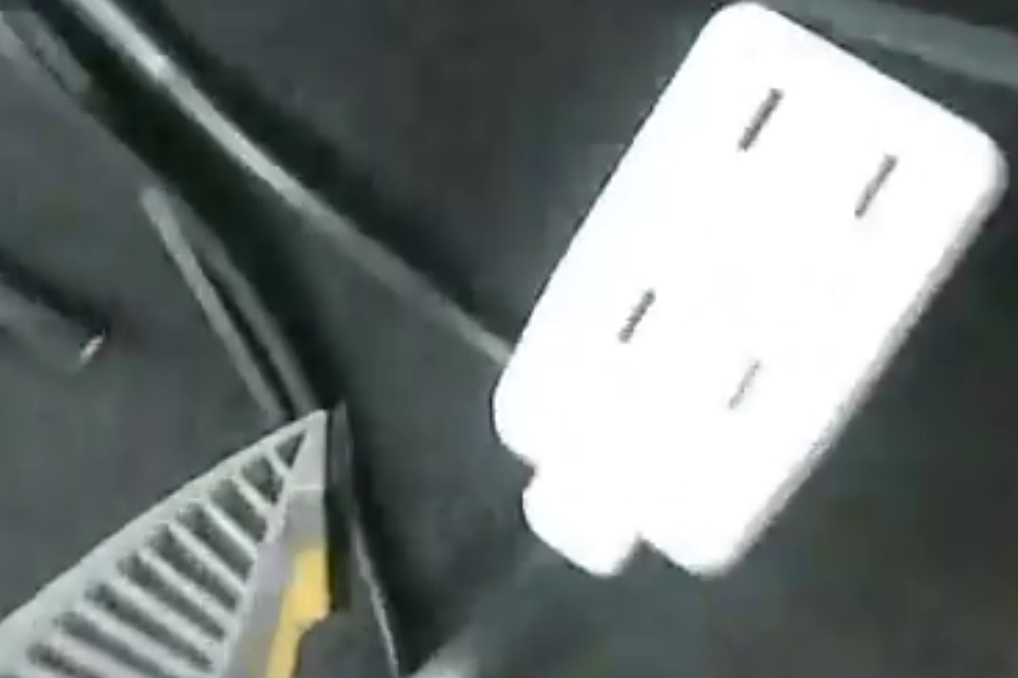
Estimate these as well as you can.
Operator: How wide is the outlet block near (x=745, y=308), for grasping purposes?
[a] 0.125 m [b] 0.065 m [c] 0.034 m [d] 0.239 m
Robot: c
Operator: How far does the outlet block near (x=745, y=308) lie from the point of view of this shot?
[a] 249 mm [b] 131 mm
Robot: b
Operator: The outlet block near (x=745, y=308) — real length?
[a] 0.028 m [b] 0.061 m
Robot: b
